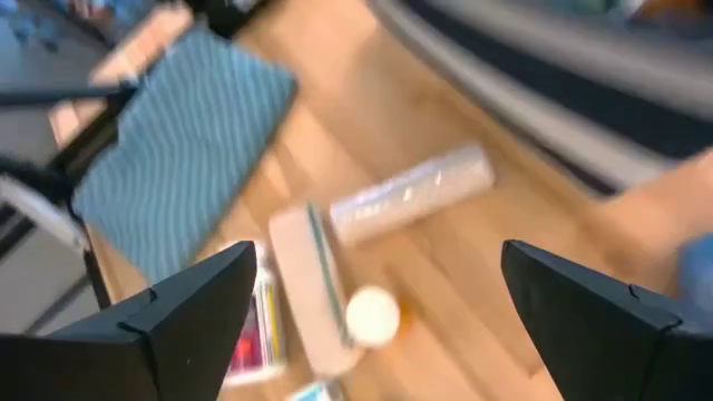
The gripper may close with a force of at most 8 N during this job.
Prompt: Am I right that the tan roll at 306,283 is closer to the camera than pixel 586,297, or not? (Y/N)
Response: N

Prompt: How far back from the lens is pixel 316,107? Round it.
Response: 0.46 meters

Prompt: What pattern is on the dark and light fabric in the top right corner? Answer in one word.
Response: Striped

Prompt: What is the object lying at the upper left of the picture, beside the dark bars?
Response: It is a blue cloth.

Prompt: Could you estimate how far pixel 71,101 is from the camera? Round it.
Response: 0.50 meters

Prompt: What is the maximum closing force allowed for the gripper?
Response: At most 8 N

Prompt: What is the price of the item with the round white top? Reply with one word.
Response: Unknown

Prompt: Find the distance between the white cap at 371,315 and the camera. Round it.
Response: 0.30 meters

